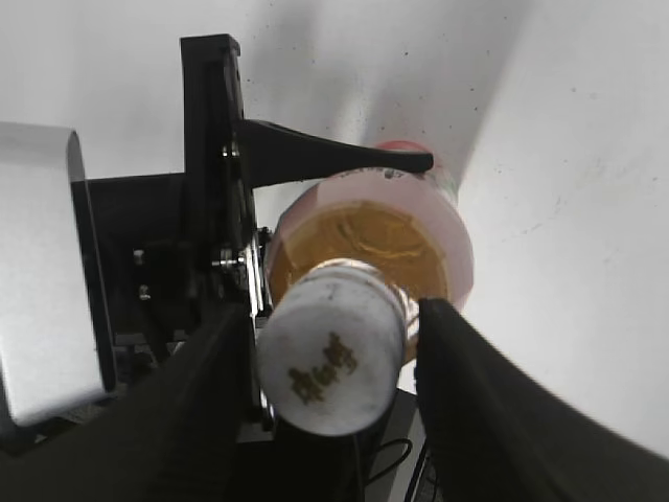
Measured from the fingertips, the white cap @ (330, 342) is 2.9 cm away.
